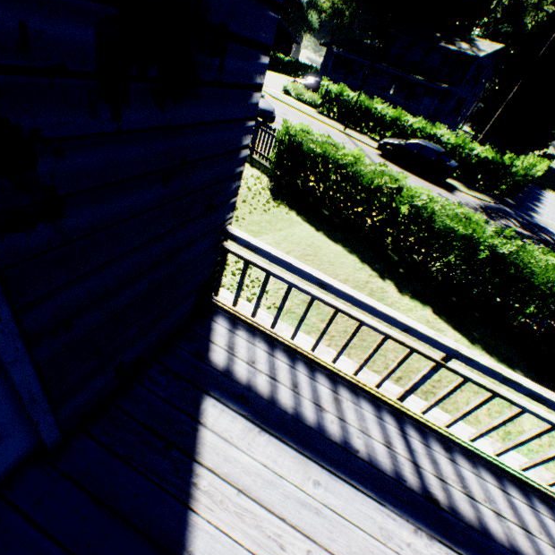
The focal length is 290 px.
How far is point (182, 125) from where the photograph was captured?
1631 mm

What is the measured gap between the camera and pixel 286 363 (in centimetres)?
317

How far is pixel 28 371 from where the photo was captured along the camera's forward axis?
1.47m

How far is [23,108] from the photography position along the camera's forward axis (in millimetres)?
937

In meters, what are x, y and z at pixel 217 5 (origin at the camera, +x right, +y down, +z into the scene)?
(-0.30, -1.38, 1.45)

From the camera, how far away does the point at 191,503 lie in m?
2.05

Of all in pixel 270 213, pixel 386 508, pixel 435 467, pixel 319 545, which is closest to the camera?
pixel 319 545

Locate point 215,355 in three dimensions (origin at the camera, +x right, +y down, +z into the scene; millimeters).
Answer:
(-650, 817, 2991)

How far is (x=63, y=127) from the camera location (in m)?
1.07

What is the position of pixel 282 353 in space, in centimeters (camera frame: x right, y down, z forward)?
(6, 86, 327)

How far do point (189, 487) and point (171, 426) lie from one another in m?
0.47

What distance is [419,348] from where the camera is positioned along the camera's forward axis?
8.78ft

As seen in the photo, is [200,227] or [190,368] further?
[190,368]

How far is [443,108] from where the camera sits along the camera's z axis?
34966 mm

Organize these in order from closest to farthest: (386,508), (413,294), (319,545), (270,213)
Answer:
(319,545)
(386,508)
(413,294)
(270,213)

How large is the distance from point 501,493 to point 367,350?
96.8 inches

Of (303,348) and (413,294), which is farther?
(413,294)

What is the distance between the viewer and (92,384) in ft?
6.84

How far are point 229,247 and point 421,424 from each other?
109 inches

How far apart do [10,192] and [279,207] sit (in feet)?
24.7

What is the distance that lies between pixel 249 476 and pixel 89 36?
277cm

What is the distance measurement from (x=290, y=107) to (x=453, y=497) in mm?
25724

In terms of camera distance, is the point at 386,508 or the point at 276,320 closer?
the point at 386,508
